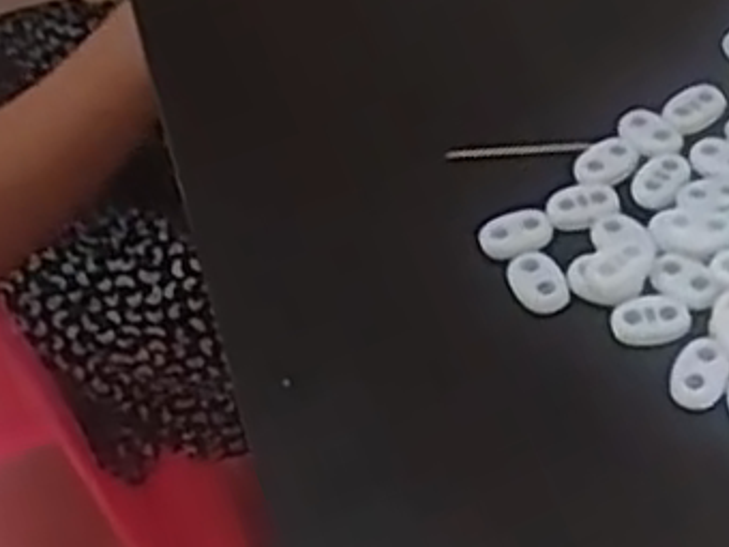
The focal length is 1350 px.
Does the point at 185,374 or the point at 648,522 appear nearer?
the point at 648,522

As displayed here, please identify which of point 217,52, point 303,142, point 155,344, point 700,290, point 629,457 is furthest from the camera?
point 155,344

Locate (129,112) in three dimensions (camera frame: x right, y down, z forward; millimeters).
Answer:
(-119, -82, 702)

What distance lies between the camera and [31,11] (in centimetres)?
111.2

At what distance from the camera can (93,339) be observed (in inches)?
35.34

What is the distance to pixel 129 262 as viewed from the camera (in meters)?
0.905

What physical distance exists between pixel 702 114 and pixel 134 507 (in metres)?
0.690

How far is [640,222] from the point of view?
0.407 meters

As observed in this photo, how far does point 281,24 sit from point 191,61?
44 millimetres

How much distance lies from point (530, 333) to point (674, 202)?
0.060m

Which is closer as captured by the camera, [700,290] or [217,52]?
[700,290]

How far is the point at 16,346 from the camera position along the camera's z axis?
889mm

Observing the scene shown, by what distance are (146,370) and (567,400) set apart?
1.745 feet

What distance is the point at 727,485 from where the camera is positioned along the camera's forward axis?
1.447 feet

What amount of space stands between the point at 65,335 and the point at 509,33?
40.1 cm

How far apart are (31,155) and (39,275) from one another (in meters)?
0.190

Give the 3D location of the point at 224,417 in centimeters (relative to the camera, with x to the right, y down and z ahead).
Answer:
(-9.8, 10.1, 97.4)

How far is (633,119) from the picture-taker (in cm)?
43.1

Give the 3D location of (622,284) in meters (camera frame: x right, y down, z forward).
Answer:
(0.074, 0.003, 0.384)

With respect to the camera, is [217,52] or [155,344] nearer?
[217,52]

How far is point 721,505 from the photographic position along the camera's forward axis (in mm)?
444

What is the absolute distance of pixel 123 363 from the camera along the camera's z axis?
90.6 centimetres

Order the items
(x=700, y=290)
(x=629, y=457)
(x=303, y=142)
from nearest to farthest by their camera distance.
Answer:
1. (x=700, y=290)
2. (x=629, y=457)
3. (x=303, y=142)
